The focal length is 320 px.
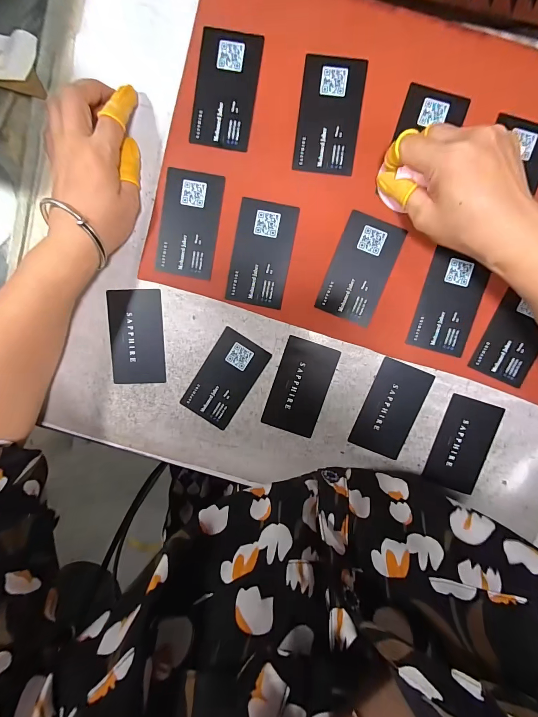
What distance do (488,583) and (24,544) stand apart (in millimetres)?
272

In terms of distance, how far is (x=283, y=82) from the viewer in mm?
259

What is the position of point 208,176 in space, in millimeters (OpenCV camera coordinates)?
(-51, -154, 271)

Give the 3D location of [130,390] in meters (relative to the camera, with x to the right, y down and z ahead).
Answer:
(-0.133, 0.031, 0.307)

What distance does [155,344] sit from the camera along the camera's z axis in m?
0.301

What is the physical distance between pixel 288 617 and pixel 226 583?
0.115ft

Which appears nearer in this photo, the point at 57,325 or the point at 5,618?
the point at 5,618

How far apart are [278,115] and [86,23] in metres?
0.181

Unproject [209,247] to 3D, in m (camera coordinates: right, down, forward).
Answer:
(-0.052, -0.097, 0.280)

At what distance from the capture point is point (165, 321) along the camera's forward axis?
0.298 meters

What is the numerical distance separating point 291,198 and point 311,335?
0.389 ft

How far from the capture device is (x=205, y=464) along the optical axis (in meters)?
0.312

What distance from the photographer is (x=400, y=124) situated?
26.1 centimetres

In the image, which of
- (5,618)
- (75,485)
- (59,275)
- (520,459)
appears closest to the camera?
(5,618)

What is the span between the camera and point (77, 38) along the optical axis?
269 mm

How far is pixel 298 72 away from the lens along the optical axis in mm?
258

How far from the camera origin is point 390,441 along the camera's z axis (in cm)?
30.2

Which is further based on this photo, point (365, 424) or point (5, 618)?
point (365, 424)

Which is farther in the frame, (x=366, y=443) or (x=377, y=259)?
(x=366, y=443)

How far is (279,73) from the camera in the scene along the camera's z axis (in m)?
0.259

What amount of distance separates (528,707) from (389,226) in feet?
0.928

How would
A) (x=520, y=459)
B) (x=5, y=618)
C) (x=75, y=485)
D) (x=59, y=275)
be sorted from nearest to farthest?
(x=5, y=618), (x=59, y=275), (x=520, y=459), (x=75, y=485)

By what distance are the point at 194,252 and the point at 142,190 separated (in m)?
0.072
